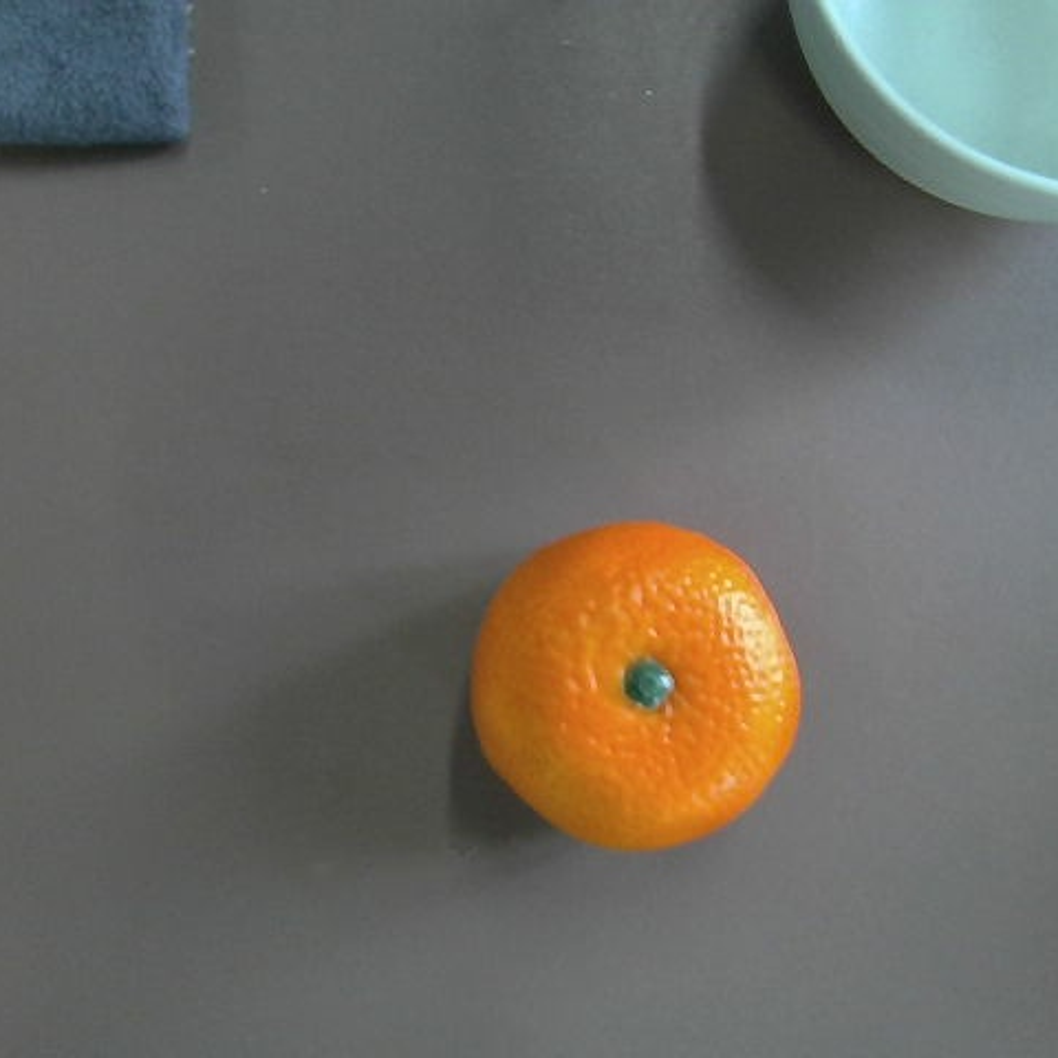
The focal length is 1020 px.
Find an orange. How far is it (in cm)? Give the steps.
Position in the image: (638, 684)
Edges: (478, 739), (785, 636)
Apparent size = sqrt((785 - 478)^2 + (739 - 636)^2) = 324 px
True size ≈ 6.7 cm
Distance = focal length * true size / apparent size = 1020 * 6.7 / 324 = 21.1 cm
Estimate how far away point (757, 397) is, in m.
0.263
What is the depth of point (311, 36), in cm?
26.4
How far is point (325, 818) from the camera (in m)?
0.248
